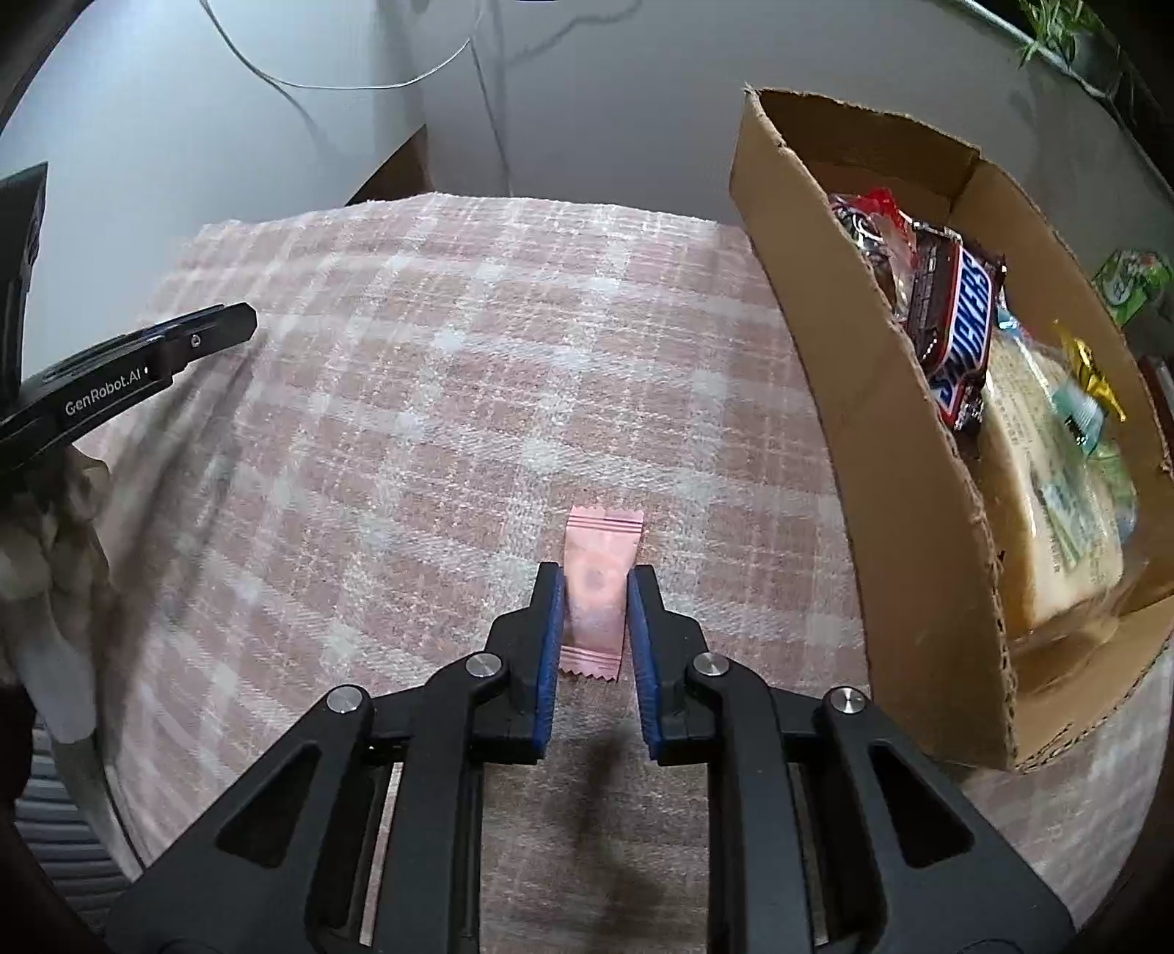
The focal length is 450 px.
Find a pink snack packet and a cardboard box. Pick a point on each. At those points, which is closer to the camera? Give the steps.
Pink snack packet: pixel (601, 541), depth ≈ 12.9 cm
Cardboard box: pixel (947, 680), depth ≈ 7.2 cm
Compare the depths: 7.2 < 12.9
Closer: cardboard box
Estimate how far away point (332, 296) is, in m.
0.178
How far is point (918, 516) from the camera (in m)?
0.088
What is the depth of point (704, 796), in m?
0.100
